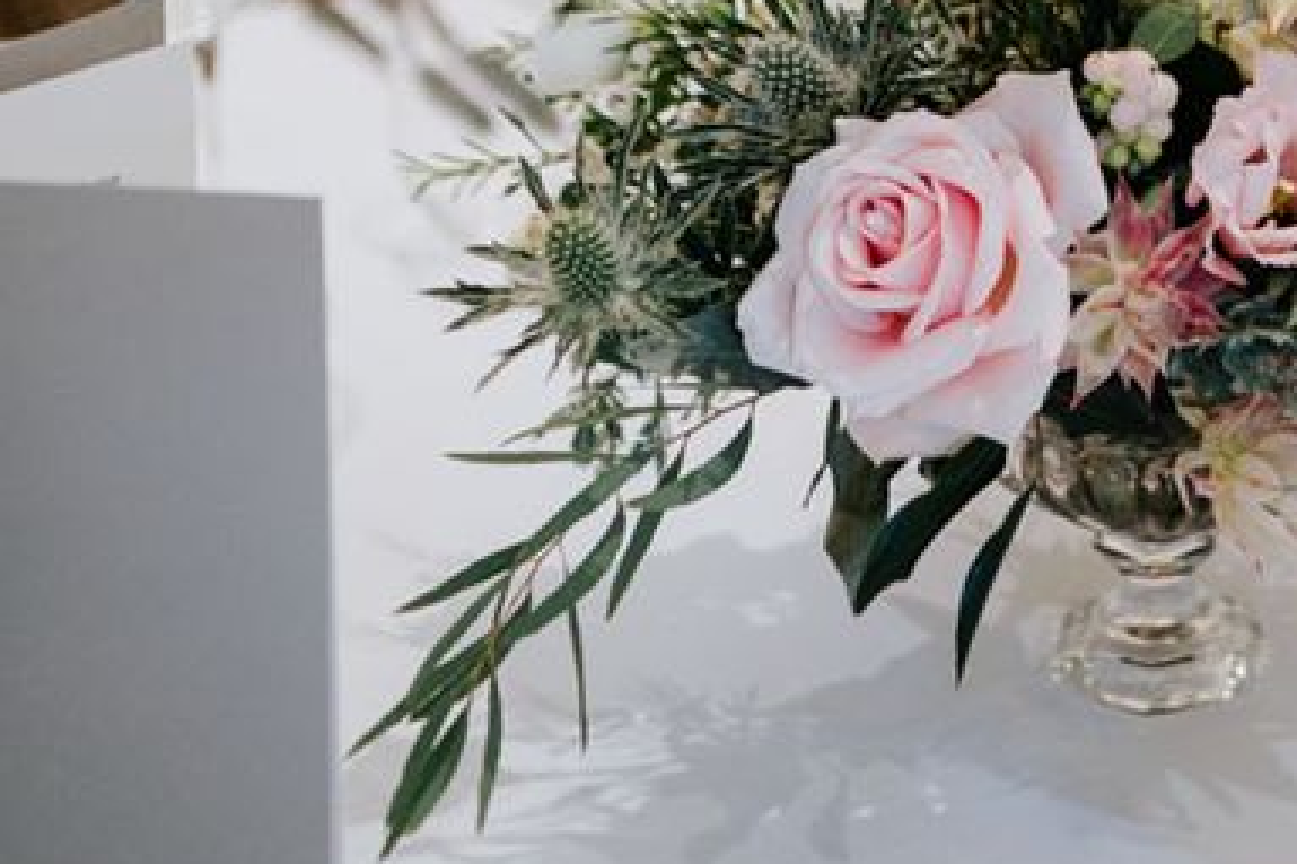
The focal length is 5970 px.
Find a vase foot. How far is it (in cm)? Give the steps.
Pixel: (1159, 655)
Edges: (1051, 659), (1261, 652)
Size in pixels = √((1261 - 1051)² + (659 - 652)²) = 210 px
Actual size ≈ 6.2 cm
Depth = focal length × actual size / size in pixels = 5970 × 6.2 / 210 = 176.3 cm
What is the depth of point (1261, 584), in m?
1.822
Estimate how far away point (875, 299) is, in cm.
156.0
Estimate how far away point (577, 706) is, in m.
1.755
